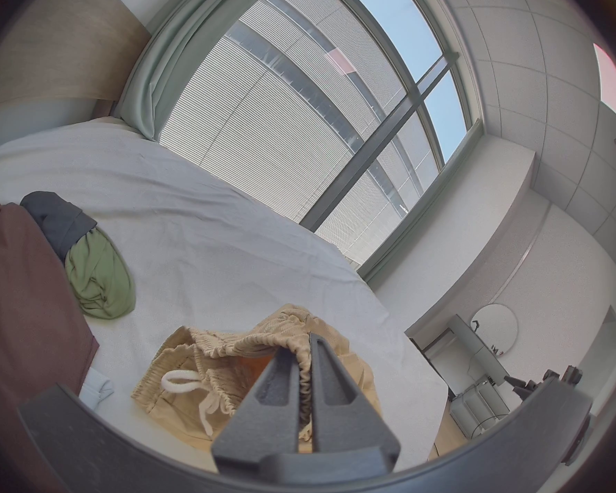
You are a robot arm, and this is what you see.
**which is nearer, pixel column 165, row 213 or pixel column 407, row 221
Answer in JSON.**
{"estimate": "pixel column 165, row 213"}

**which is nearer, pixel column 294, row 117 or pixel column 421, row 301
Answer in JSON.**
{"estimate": "pixel column 294, row 117"}

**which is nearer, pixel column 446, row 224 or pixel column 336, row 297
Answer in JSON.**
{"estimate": "pixel column 336, row 297"}

